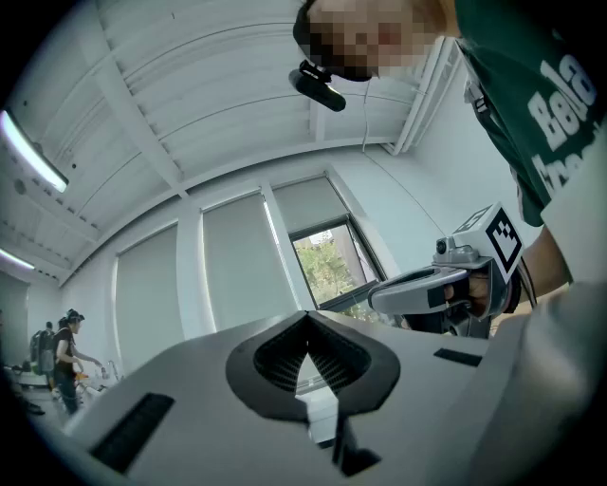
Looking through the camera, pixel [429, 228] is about 3.8 ft away.
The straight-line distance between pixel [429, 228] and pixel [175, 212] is 8.8 ft.
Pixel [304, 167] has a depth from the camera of 4.9 ft.
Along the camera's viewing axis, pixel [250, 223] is 4.5 ft out.
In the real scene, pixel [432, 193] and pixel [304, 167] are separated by 5.1 ft, point to point.
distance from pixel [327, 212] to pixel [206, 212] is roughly 4.5 ft
